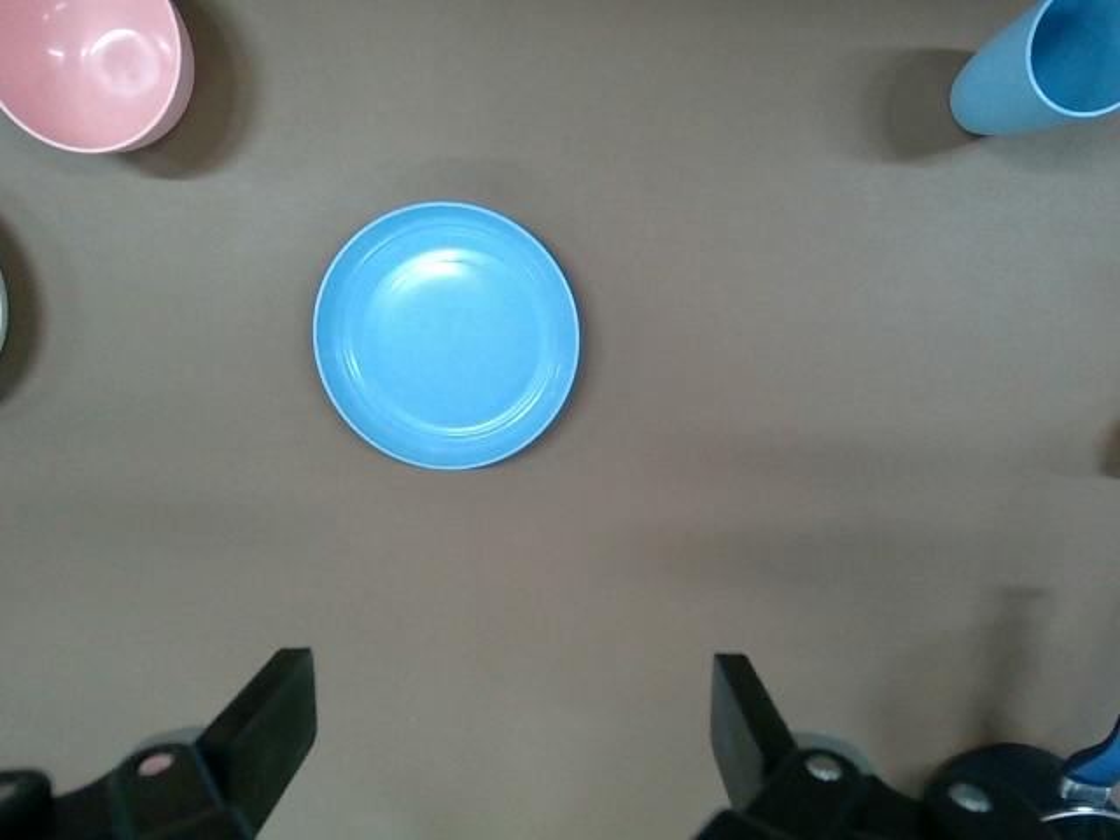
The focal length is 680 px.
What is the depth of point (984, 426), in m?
0.539
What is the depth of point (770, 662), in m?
0.579
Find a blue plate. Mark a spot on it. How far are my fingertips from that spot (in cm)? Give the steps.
Where the fingertips would meet: pixel (519, 669), depth ≈ 16.4 cm
Blue plate: pixel (447, 336), depth ≈ 52.3 cm
Ahead = object depth − fingertip depth = 52.3 − 16.4 = 35.9 cm
Right of the fingertips ≈ -8.0 cm
Down from the fingertips ≈ -12.6 cm
Total distance = √(ahead² + right² + down²) = √(35.9² + (-8.0)² + (-12.6)²) = 38.9 cm
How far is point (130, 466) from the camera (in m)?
0.548
